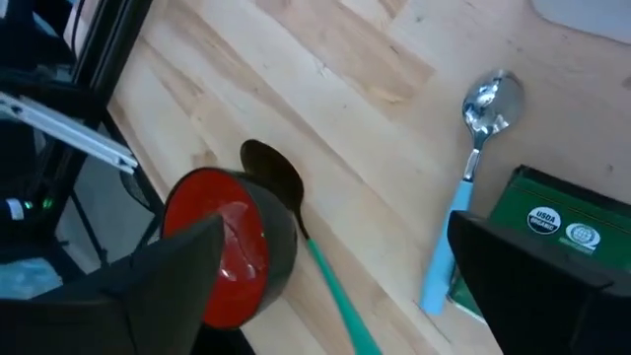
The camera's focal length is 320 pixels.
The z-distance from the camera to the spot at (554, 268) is 7 centimetres.
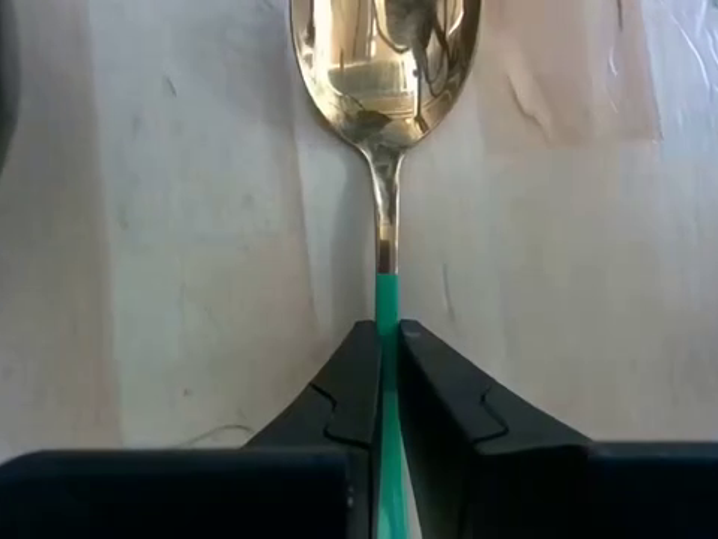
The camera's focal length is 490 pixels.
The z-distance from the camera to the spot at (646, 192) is 10 centimetres.
